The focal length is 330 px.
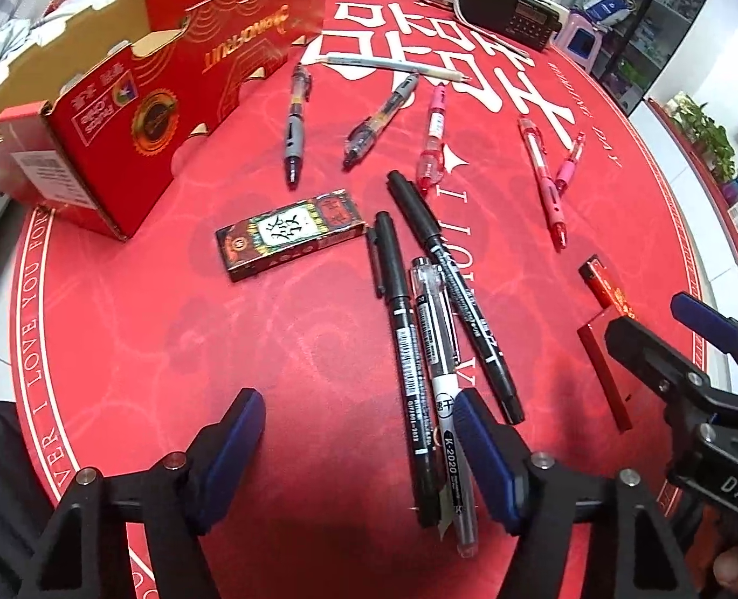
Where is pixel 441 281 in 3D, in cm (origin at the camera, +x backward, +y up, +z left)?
(-14.7, 0.8, -3.3)

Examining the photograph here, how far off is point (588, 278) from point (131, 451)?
10.11 inches

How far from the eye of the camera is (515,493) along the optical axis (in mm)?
64

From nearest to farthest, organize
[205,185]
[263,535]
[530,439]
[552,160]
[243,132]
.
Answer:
[263,535]
[530,439]
[205,185]
[243,132]
[552,160]

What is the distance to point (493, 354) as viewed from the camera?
5.32 inches

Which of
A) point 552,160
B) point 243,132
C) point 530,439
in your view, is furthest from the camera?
point 552,160

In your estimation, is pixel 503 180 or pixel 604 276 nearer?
pixel 604 276

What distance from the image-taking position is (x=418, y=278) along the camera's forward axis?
0.145 meters

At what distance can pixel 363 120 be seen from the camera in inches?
7.77

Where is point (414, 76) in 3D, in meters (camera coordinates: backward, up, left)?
(-0.225, 0.183, -0.039)

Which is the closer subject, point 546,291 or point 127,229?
point 127,229

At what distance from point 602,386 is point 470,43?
0.406 meters

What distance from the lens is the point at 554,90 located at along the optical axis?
302 millimetres

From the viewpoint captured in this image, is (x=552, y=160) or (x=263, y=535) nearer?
(x=263, y=535)

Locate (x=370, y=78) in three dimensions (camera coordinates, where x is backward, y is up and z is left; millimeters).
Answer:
(-225, 179, -2)

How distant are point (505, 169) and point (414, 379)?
0.163 meters

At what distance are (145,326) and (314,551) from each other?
0.119m

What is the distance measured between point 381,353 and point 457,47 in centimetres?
37.7

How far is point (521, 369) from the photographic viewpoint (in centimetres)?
14.4

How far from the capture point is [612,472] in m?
0.128

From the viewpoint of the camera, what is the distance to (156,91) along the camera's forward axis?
110mm

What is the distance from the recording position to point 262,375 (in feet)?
0.408

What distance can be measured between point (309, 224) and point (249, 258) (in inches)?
1.21
